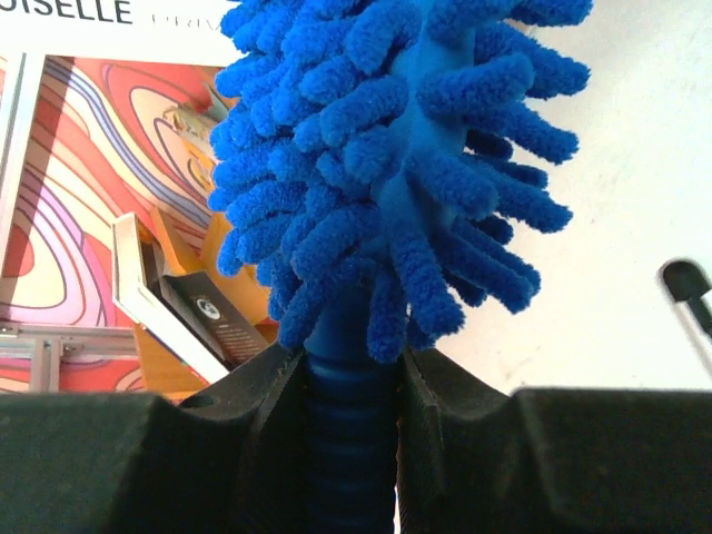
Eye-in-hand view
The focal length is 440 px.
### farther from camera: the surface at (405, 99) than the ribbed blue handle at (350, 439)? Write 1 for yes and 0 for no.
0

